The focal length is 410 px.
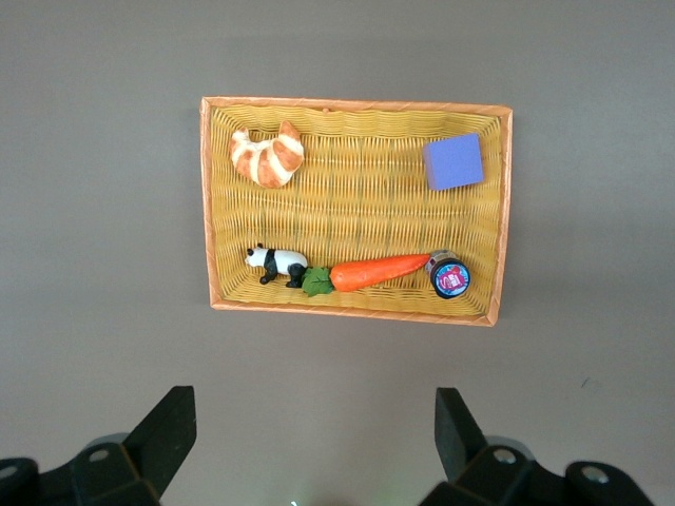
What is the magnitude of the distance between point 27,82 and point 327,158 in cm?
45.5

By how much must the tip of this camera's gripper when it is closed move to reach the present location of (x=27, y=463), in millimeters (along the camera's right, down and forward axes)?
(-68, -11, -63)

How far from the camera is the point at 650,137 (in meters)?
0.551

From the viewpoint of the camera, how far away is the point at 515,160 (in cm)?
56.9

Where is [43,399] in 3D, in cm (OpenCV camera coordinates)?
(-49.9, 23.8, 68.0)

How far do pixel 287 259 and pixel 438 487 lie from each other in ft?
1.663

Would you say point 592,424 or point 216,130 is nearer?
point 216,130

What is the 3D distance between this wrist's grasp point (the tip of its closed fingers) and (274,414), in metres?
0.537

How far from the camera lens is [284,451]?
2.187 ft

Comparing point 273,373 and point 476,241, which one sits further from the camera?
point 273,373

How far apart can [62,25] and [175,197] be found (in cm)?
28.5

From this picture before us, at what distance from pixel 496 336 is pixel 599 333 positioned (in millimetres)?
151

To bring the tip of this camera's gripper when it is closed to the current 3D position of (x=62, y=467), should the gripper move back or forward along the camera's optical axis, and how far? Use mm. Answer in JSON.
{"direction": "back", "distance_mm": 57}

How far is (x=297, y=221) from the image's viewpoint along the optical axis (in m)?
0.600

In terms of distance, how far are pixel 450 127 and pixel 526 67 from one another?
0.445 feet

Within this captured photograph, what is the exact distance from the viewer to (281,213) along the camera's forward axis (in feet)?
1.968

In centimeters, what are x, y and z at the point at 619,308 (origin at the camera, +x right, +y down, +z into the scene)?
(40.8, 7.4, 59.3)

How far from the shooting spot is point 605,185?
565 mm

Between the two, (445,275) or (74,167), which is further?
(74,167)

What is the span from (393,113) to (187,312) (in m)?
0.426

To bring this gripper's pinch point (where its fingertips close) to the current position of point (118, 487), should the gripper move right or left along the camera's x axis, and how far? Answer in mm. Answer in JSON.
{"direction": "left", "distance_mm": 37}

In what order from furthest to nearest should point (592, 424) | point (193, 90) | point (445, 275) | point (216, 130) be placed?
point (592, 424) > point (193, 90) > point (216, 130) > point (445, 275)

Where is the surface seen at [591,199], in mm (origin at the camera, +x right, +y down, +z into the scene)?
(352, -81, 570)

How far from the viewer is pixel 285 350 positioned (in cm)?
63.7

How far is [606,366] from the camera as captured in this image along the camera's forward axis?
1.996 ft

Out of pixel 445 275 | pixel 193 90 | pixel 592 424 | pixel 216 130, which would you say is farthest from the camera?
pixel 592 424

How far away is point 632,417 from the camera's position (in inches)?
24.38
